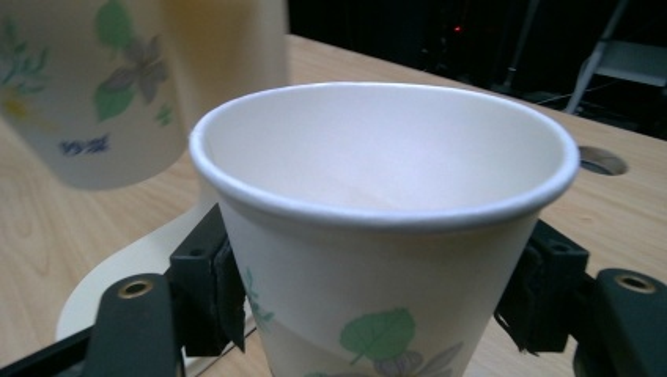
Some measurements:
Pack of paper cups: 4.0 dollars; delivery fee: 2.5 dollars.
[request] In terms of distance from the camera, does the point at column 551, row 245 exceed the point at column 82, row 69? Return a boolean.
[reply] False
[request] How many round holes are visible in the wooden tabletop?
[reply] There is one round hole in the tabletop.
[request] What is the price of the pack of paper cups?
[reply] The pack of paper cups costs 4.0 dollars.
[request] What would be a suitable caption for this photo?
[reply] A robot gripper holds a paper cup with a leaf print above a wooden table.
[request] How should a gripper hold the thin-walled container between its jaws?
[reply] Gently, without crushing it.
